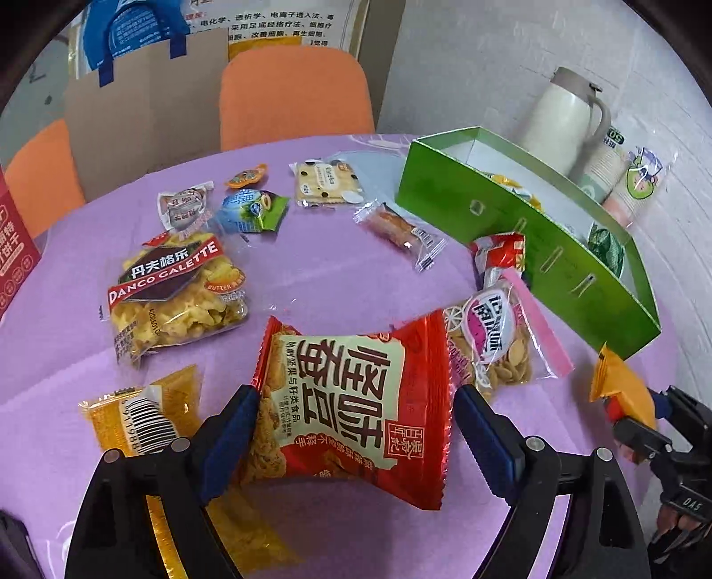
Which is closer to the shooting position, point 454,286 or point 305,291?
point 305,291

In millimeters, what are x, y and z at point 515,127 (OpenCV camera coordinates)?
(385, -447, 471)

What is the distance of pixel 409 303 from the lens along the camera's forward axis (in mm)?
180

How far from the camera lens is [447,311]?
0.146 metres

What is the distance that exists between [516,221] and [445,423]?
0.169 metres

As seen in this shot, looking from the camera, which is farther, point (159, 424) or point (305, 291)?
point (305, 291)

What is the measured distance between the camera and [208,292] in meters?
0.130

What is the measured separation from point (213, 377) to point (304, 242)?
11.6 centimetres

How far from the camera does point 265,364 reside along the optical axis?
107 millimetres

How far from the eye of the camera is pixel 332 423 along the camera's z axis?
0.322ft

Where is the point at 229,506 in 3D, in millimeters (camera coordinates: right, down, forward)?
(-56, 85, 89)

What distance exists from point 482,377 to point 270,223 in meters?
0.171

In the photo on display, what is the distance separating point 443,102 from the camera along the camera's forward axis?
2.025 ft

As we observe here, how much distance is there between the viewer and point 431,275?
0.199 metres

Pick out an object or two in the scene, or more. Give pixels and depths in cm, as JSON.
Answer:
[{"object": "red packet", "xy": [351, 401], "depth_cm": 9.9}]

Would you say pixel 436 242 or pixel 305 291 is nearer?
pixel 305 291

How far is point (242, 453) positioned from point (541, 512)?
0.311 feet

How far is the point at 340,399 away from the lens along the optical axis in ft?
0.327
